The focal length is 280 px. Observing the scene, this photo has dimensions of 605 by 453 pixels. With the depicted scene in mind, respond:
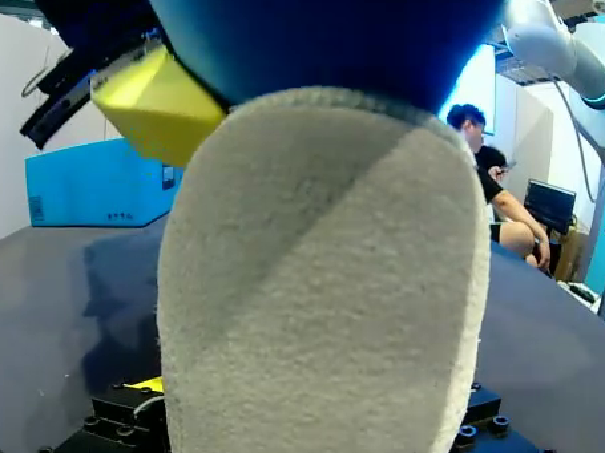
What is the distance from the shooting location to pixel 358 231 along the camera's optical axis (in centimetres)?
3.7

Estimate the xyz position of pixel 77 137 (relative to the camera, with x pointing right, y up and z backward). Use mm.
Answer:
(-1830, 819, -1696)

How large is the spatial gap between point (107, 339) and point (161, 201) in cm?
34.1

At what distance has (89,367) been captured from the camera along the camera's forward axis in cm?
11.7

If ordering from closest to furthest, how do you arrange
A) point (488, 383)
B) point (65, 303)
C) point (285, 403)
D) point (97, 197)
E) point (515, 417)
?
1. point (285, 403)
2. point (515, 417)
3. point (488, 383)
4. point (65, 303)
5. point (97, 197)

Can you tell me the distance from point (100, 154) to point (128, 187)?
77 mm

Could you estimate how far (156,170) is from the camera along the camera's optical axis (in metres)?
0.414

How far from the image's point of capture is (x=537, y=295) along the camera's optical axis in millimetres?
257

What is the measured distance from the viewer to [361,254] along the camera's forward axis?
0.122 ft

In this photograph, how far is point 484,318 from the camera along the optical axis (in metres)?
0.207

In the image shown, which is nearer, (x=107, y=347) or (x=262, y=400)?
(x=262, y=400)

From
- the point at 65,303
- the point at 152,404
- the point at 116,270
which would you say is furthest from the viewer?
the point at 116,270

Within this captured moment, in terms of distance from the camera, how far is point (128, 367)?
0.126 m

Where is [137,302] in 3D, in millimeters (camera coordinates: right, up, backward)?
(-134, -58, -194)

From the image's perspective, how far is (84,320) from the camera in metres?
0.157

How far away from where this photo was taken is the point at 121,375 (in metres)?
0.118

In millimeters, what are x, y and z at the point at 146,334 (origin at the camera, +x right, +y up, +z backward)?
(-105, -70, -159)

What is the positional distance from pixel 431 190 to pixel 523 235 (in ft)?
4.013

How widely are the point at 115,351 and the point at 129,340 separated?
0.014m

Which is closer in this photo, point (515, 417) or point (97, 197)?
point (515, 417)

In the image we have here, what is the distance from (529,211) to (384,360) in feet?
9.216

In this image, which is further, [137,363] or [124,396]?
[137,363]

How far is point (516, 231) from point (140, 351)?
1.241 meters
